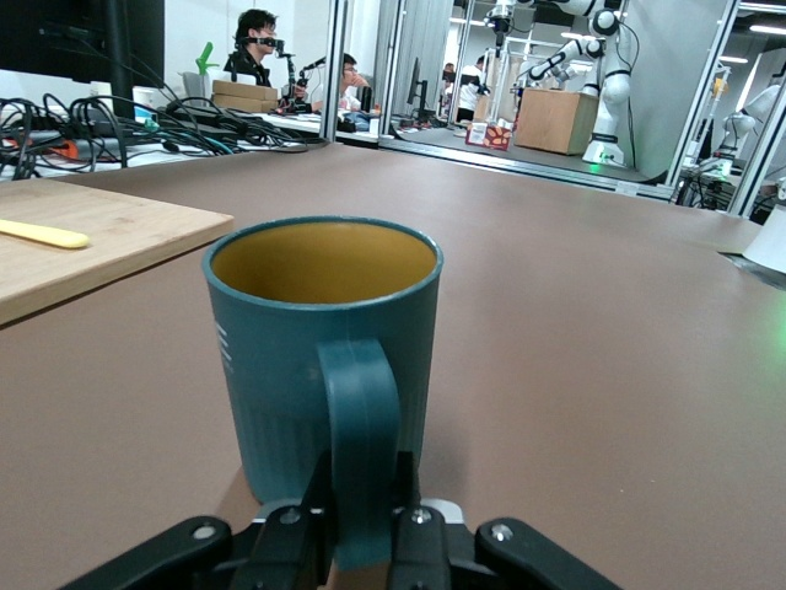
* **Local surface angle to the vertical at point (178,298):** 90 deg
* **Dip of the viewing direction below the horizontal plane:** 22 deg
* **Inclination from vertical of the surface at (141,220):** 90 deg
